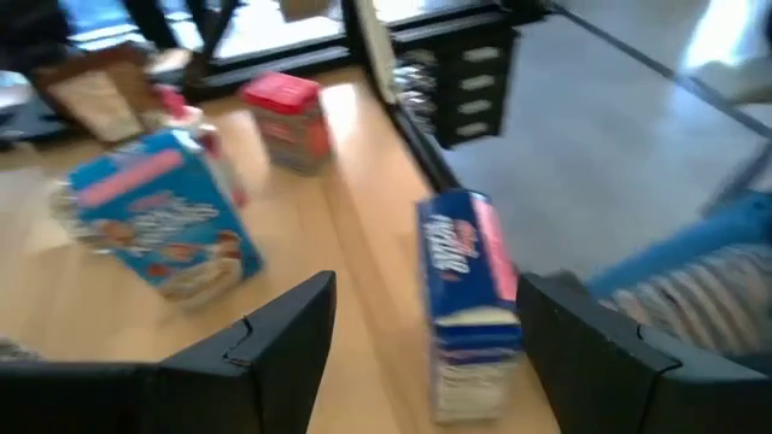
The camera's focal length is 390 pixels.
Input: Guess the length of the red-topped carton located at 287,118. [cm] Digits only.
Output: 10.2
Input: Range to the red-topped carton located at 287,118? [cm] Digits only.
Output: 34.7
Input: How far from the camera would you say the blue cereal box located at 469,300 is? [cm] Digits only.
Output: 15.2
